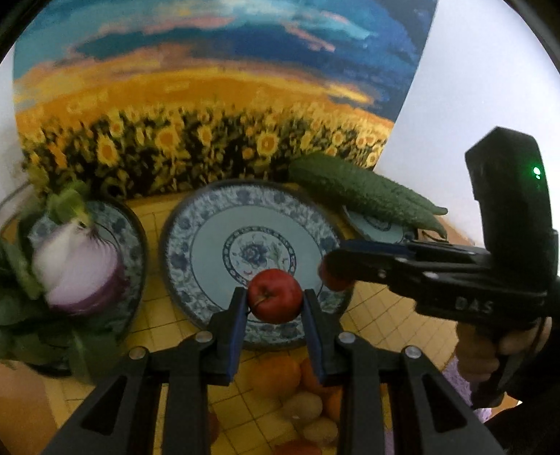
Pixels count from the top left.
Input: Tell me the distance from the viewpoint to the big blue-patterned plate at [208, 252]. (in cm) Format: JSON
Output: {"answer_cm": 18.5}
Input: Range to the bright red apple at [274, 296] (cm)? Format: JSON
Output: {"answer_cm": 10.7}
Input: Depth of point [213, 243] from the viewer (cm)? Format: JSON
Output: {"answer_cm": 19.2}
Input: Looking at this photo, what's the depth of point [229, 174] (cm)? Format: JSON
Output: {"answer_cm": 24.8}
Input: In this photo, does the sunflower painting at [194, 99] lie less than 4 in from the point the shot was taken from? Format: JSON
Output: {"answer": false}
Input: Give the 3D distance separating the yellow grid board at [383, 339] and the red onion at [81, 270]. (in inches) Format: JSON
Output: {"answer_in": 10.0}
